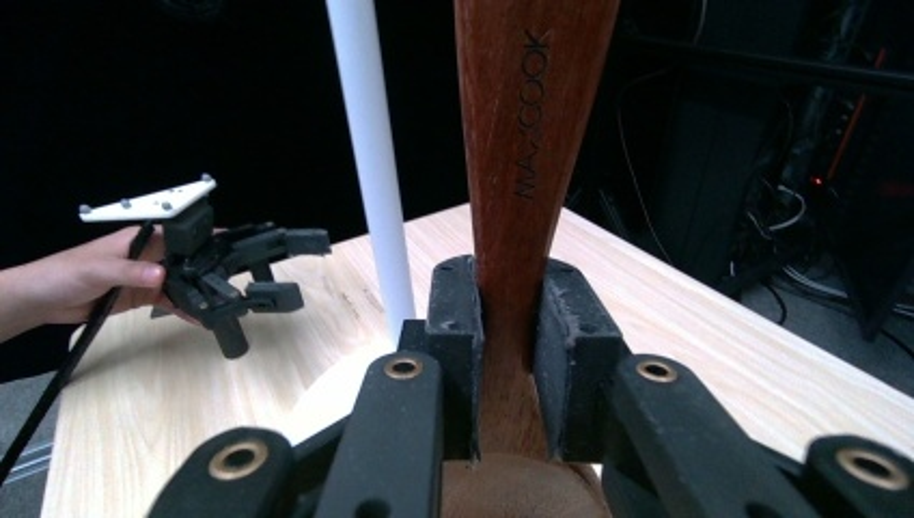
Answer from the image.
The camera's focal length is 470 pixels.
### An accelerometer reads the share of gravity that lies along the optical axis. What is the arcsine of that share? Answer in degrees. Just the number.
35

